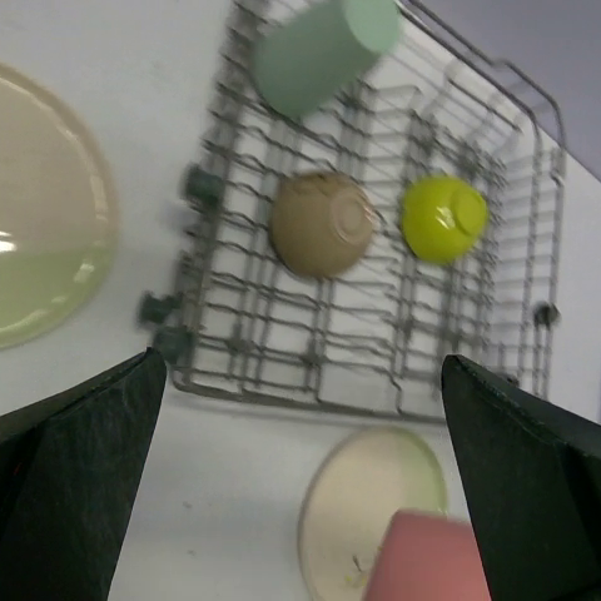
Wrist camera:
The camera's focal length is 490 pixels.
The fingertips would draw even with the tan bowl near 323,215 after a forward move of twenty-six centimetres.
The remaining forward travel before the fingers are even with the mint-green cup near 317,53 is thirty-four centimetres.
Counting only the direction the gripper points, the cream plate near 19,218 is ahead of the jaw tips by nineteen centimetres.
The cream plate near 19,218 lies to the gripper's left.
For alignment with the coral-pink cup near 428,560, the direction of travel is right.
